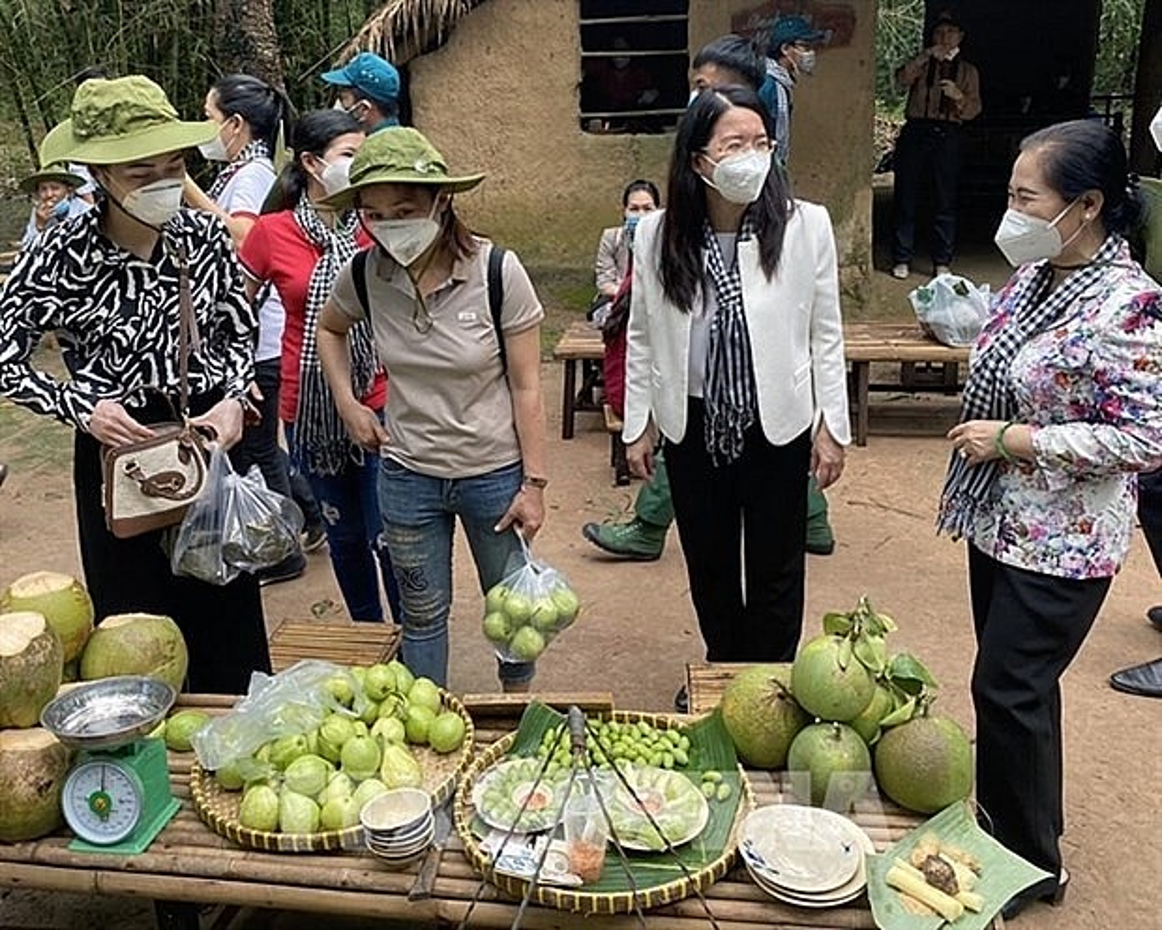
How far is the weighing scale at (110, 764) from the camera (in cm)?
210.2
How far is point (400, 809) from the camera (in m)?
2.07
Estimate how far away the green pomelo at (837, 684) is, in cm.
219.7
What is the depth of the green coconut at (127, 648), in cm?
248.0
